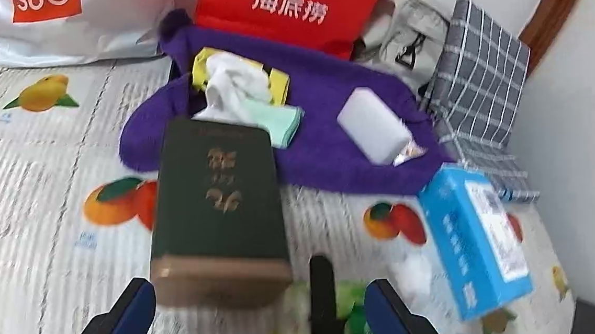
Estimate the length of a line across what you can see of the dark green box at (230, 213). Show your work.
Actual size ≈ 7.6 cm
Endpoints: (155, 211), (282, 215)
Apparent size = sqrt((282 - 155)^2 + (215 - 211)^2) = 127 px
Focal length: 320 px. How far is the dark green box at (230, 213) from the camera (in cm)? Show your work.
Distance from the camera = focal length * actual size / apparent size = 320 * 7.6 / 127 = 19.1 cm
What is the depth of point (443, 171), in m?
0.299
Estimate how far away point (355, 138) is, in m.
0.352
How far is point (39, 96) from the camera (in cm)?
27.2
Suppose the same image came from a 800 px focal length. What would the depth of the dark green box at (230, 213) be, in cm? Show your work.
Distance from the camera = focal length * actual size / apparent size = 800 * 7.6 / 127 = 47.9 cm
